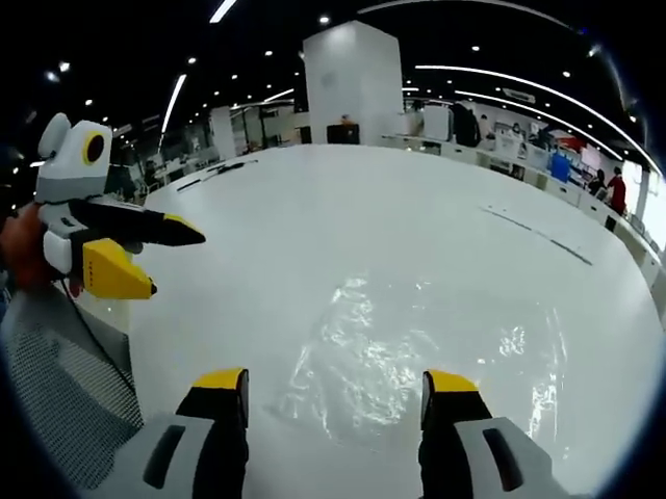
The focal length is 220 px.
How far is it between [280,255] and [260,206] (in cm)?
20.8

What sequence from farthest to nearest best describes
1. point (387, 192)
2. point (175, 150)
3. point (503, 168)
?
1. point (175, 150)
2. point (503, 168)
3. point (387, 192)

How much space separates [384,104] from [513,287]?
2.918m

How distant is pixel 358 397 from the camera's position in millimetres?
130

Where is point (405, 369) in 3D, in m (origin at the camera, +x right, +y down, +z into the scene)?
(0.053, 0.076, 0.144)

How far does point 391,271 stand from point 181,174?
526.3 centimetres

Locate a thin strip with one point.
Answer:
[536,234]

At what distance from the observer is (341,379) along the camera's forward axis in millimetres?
142

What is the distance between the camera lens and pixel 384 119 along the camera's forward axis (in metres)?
2.190

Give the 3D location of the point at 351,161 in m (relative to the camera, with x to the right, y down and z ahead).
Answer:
(0.068, -0.396, 0.763)

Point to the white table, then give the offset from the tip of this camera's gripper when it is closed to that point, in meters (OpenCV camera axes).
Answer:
(344, 209), offset (0.009, -0.156, 0.252)

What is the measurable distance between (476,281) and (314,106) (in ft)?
10.045

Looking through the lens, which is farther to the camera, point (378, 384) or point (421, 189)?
point (421, 189)

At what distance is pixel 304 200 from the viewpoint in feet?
1.424

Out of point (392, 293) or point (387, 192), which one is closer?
point (392, 293)

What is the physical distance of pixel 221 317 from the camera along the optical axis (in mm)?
194

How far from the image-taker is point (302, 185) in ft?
1.729

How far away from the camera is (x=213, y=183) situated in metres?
0.730

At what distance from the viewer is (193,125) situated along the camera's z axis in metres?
3.889
